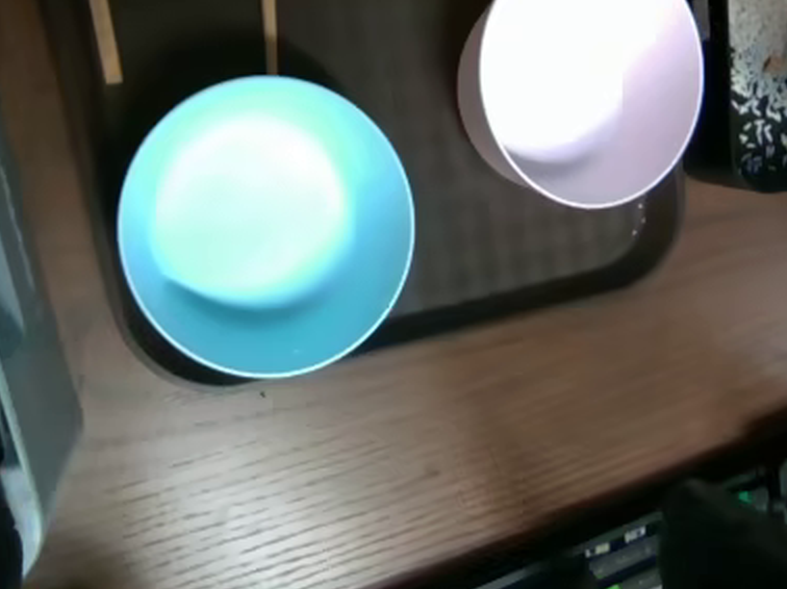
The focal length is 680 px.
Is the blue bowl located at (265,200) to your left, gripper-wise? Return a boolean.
true
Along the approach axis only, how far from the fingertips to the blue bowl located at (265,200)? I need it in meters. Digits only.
0.225
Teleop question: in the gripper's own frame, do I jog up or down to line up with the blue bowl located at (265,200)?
down
